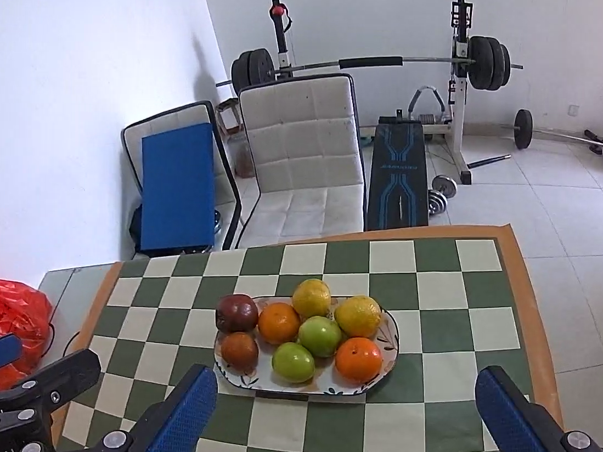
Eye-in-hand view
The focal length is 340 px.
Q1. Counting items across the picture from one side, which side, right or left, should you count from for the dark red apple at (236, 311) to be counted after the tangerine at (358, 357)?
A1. right

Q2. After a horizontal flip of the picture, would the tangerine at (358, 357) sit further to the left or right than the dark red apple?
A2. left

